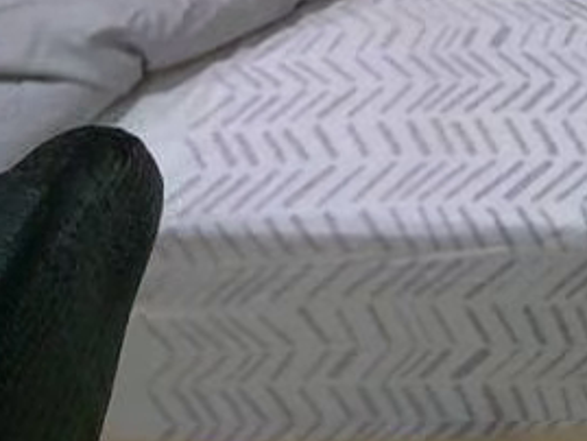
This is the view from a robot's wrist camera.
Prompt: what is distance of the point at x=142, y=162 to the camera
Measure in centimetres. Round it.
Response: 10 centimetres

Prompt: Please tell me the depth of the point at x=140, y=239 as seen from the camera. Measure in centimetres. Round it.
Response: 10 centimetres

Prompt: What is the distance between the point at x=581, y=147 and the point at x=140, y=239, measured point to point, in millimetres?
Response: 478 millimetres

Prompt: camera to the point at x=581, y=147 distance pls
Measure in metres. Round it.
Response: 0.53 metres

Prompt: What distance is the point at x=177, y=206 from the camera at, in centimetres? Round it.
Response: 55 centimetres

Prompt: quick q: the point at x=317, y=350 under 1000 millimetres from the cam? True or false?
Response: true

